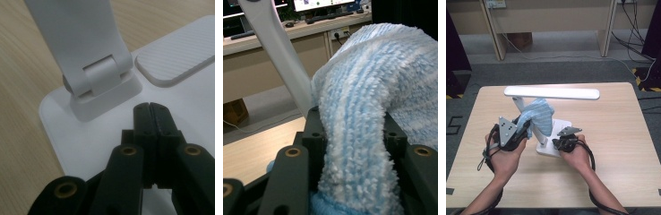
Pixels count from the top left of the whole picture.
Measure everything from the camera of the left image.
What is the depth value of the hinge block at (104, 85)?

The camera sees the hinge block at (104, 85) at a depth of 11.5 centimetres.

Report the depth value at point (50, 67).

Point (50, 67) is at a depth of 18.7 centimetres.

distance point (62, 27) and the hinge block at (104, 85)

The distance separating point (62, 27) and the hinge block at (104, 85) is roughly 3.9 centimetres.

